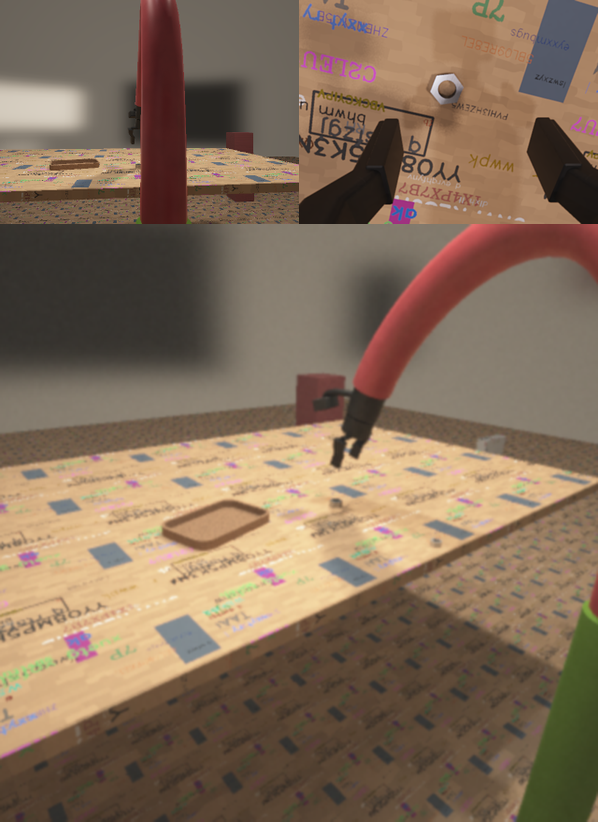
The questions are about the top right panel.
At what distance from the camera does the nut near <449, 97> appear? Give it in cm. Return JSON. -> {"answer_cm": 19.4}
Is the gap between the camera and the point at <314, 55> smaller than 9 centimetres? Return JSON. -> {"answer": false}
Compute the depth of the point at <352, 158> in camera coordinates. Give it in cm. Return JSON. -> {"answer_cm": 21.7}
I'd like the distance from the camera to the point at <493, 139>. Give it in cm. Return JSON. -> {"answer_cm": 21.8}
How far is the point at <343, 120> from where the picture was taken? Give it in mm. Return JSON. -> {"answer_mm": 206}
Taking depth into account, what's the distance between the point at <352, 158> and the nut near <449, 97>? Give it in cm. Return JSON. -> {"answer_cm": 11.7}
